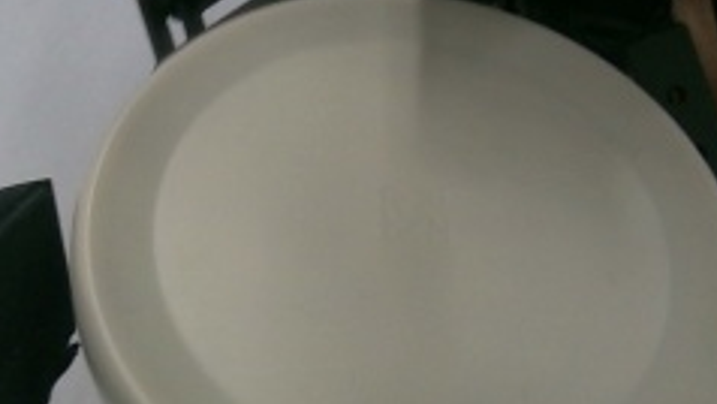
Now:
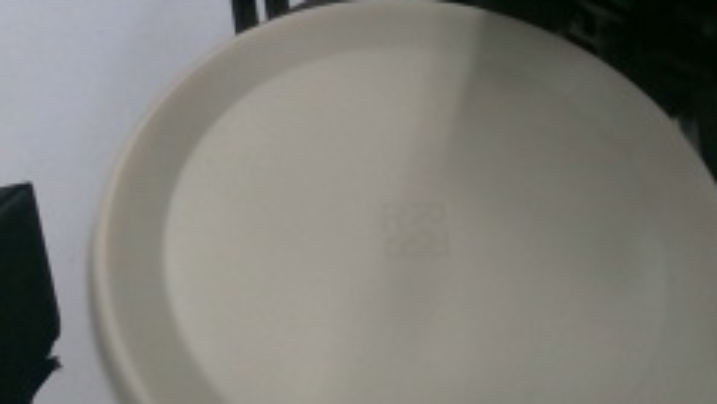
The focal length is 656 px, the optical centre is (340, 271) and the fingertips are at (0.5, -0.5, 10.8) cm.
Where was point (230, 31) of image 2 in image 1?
[146, 57]
